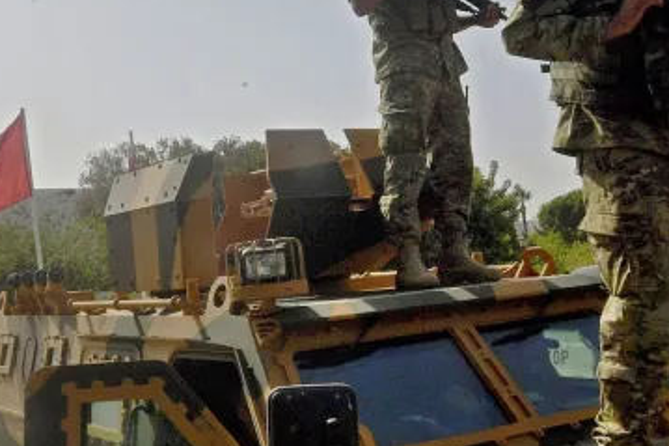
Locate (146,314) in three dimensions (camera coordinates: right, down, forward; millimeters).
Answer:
(-753, 367, 4340)

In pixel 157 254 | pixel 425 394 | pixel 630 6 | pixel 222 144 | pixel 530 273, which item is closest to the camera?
pixel 630 6

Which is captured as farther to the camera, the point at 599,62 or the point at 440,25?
the point at 440,25

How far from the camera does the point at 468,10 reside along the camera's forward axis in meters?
5.90

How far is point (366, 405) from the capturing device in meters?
3.68

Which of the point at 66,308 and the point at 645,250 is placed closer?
the point at 645,250

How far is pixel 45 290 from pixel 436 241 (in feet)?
6.48

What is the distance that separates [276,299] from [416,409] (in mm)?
596

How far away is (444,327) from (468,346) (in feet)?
0.36

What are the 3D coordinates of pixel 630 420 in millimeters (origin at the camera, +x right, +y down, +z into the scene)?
(797, 539, 3127)

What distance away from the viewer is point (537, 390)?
163 inches

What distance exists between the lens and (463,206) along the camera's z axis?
5501 millimetres

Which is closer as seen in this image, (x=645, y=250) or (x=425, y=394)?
(x=645, y=250)

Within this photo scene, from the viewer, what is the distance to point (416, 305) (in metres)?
3.96

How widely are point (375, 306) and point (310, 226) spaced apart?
6.00 ft

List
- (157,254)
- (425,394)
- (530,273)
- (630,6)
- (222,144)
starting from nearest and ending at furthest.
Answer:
(630,6) → (425,394) → (530,273) → (157,254) → (222,144)

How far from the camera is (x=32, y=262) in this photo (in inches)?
870

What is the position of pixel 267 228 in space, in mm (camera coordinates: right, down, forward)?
(-356, 30, 5796)

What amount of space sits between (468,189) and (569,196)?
46.0m

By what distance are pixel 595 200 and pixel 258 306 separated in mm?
1108

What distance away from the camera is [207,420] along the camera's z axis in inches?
140

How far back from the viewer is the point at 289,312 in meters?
3.70

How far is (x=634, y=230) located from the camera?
3.24m
